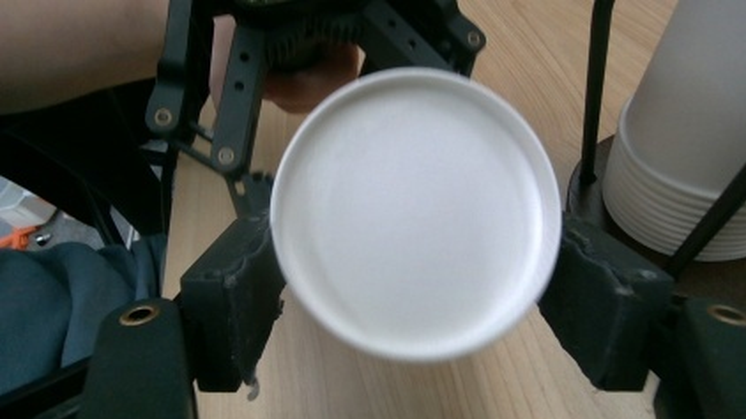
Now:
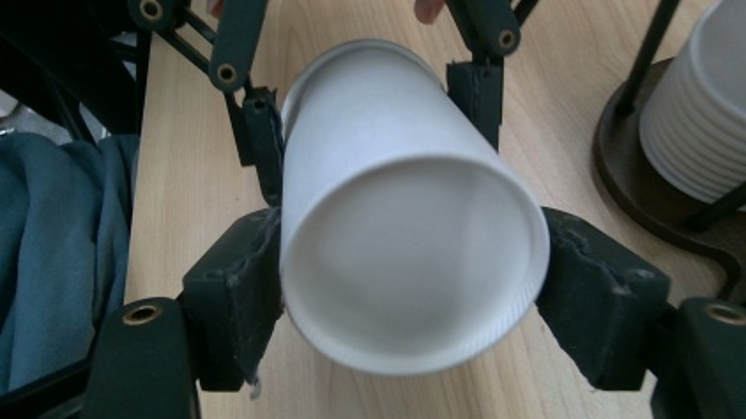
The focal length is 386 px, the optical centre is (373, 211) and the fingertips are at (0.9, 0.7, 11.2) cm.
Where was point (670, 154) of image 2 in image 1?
[630, 216]
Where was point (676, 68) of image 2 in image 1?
[615, 144]
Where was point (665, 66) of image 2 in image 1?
[610, 142]
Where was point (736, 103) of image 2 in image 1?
[663, 172]
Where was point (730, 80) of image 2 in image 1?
[653, 154]
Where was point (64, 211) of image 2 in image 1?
[102, 311]
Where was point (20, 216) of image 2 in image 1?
[64, 321]
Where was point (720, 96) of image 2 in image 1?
[649, 167]
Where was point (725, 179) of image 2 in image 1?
[678, 234]
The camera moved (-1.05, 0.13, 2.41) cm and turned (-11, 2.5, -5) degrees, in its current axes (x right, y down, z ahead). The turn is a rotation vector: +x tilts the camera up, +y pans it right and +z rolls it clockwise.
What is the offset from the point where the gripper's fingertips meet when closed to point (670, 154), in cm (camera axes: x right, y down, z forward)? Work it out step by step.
In image 1: (630, 216)
Lens distortion: small
With the camera's turn undone = (630, 216) rotated by (11, -2.5, 5) degrees = (611, 164)
Parallax in x = 611 - 670 = -59 px
Pixels from centre = 611 - 373 = 238 px
Depth = (focal length * move right - pixels from centre * move ahead) / parallax = (386 * (-1.05) - 238 * 2.41) / (-59) = (-405.3 - 573.58) / (-59) = -978.88 / (-59) = 16.6 cm
Right of the camera = (x - centre x) * depth / focal length = (670 - 373) * 16.6 / 386 = 12.8 cm
Down from the camera = (y - centre y) * depth / focal length = (154 - 211) * 16.6 / 386 = -2.5 cm
Offset = (right, down, depth) - fingertips = (12.8, -2.5, 16.6) - (0.9, 0.7, 11.2) = (11.9, -3.2, 5.4) cm
Between the fingers? no
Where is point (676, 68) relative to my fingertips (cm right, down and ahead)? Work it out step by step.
In image 1: (615, 144)
Lens distortion: small
With the camera's turn undone = (615, 144) rotated by (11, -2.5, 5) degrees = (611, 89)
Parallax in x = 611 - 676 = -65 px
Pixels from centre = 611 - 373 = 238 px
Depth = (focal length * move right - pixels from centre * move ahead) / parallax = (386 * (-1.05) - 238 * 2.41) / (-65) = (-405.3 - 573.58) / (-65) = -978.88 / (-65) = 15.1 cm
Right of the camera: about 12.0 cm
Down from the camera: about -5.7 cm
Offset = (right, down, depth) - fingertips = (12.0, -5.7, 15.1) - (0.9, 0.7, 11.2) = (11.1, -6.4, 3.9) cm
Between the fingers? no
